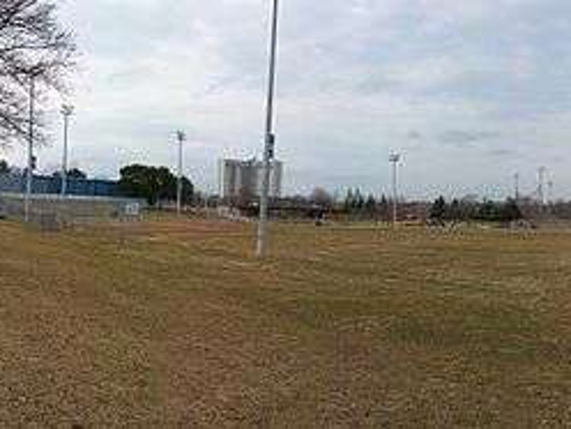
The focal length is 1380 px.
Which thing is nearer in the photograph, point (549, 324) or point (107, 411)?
point (107, 411)

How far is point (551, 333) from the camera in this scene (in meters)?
18.5

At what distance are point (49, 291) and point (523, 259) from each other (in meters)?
25.1

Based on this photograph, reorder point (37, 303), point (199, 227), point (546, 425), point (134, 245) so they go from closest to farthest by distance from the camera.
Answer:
1. point (546, 425)
2. point (37, 303)
3. point (134, 245)
4. point (199, 227)

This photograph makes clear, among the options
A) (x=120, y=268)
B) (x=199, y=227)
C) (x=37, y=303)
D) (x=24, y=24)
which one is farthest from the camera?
(x=199, y=227)

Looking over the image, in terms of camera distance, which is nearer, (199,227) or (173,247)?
(173,247)

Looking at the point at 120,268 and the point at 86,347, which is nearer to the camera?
the point at 86,347

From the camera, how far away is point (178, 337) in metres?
16.4

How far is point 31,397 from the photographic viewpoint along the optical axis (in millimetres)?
12069

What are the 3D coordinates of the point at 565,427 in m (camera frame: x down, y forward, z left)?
(1.86, 11.75, -2.41)

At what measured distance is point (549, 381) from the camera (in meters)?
14.1

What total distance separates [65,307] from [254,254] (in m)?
20.6

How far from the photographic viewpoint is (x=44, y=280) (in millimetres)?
20763

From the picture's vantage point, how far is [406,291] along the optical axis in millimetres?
25031

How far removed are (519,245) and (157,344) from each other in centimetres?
4114

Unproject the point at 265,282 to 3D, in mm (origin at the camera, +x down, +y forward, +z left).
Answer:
(1262, 26067, 315)

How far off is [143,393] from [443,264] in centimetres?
2525

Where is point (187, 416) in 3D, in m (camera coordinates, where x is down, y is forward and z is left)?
(1.71, 12.03, 0.80)

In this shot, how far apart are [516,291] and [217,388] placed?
1380 centimetres

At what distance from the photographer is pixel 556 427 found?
38.6ft

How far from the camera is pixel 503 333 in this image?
725 inches

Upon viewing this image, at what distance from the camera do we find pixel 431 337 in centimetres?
1766

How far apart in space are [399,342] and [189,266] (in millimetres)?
12698
